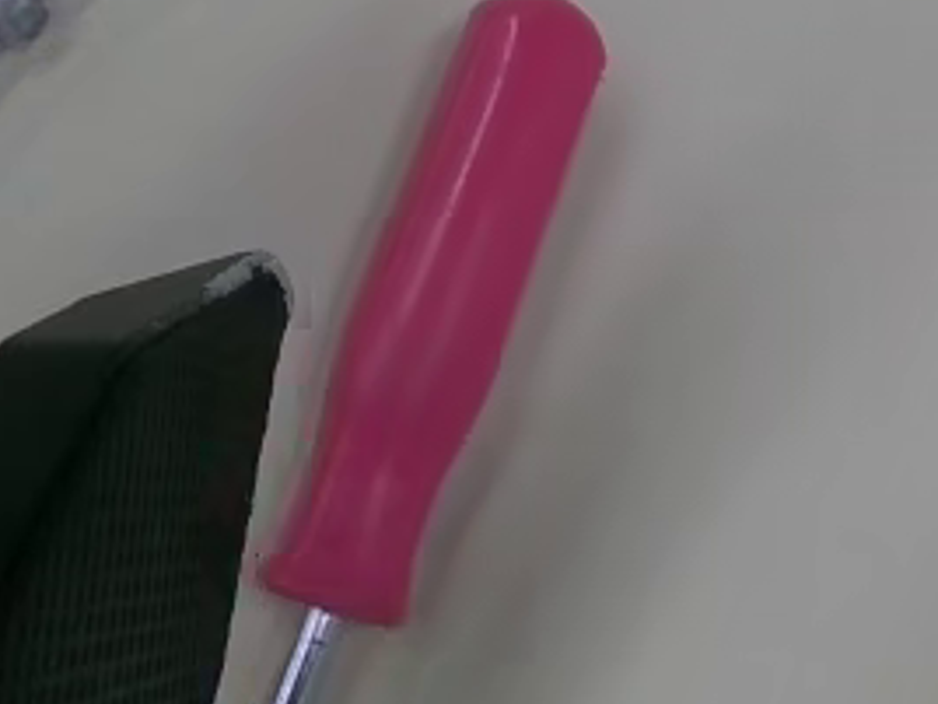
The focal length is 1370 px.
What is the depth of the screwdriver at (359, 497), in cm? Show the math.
Actual size ≈ 1.6 cm
Edge pixels: (308, 479), (426, 521)
Size in pixels = √((426 - 308)² + (521 - 479)²) = 125 px
Depth = focal length × actual size / size in pixels = 1370 × 1.6 / 125 = 17.5 cm
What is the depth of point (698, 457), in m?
0.198
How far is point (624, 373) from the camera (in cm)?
19.9
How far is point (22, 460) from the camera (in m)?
0.065
